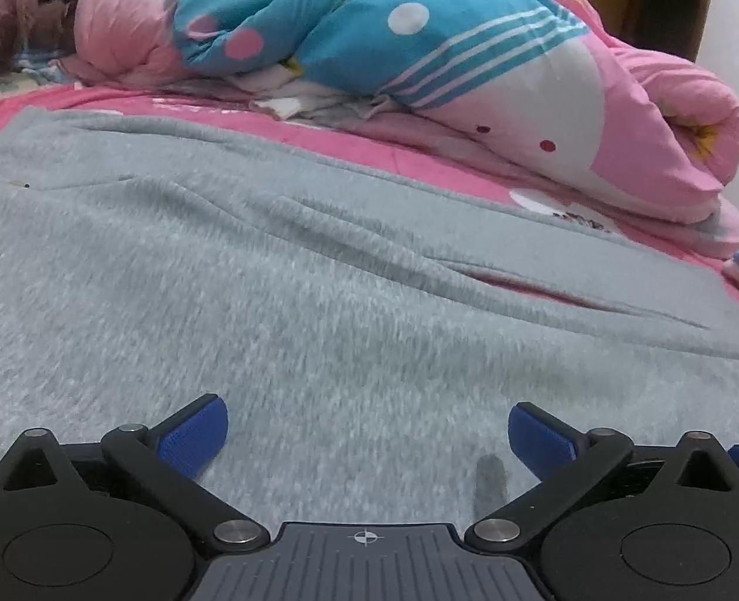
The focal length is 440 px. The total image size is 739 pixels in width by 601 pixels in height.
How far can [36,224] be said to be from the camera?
19.0 centimetres

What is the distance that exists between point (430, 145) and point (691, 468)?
605 millimetres

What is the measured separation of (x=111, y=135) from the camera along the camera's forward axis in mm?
355

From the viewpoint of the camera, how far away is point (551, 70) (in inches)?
18.83

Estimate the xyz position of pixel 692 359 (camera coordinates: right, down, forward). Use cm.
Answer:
(25.5, 4.6, 27.5)

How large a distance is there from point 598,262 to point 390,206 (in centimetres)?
23.1

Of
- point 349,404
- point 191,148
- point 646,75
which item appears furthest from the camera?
point 646,75

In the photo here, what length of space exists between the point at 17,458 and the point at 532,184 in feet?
2.154

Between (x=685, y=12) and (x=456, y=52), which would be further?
(x=685, y=12)

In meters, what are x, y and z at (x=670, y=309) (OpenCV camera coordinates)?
(0.291, 0.009, 0.352)

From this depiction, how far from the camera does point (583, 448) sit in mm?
90

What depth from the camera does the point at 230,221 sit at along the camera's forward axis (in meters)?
0.250

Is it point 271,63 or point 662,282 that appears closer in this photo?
point 662,282

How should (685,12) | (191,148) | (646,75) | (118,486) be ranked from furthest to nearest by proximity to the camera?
1. (685,12)
2. (646,75)
3. (191,148)
4. (118,486)

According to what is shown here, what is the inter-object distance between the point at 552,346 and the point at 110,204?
275 millimetres

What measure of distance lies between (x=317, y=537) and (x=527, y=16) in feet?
2.094

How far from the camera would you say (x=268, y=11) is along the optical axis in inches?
21.45

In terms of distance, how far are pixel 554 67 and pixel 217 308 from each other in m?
0.520

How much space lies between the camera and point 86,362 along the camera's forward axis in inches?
5.57

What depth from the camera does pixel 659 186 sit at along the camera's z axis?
0.523m

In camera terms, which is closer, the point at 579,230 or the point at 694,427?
the point at 694,427

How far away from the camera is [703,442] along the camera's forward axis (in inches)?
2.97

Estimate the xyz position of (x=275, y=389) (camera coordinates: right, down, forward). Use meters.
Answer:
(-0.036, 0.034, 0.164)
